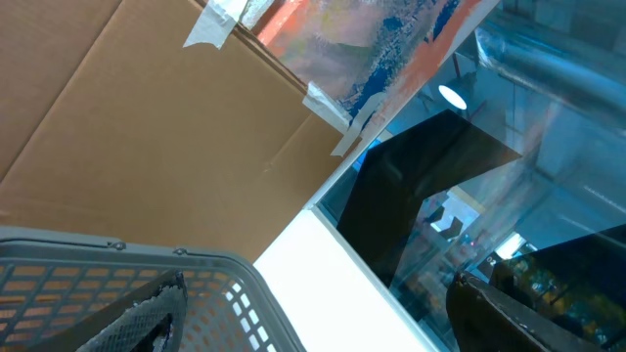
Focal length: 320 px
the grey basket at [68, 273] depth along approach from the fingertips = 22.6 cm
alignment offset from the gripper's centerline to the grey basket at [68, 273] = left: 30.6 cm and down: 20.8 cm
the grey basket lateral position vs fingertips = left: 30.6 cm
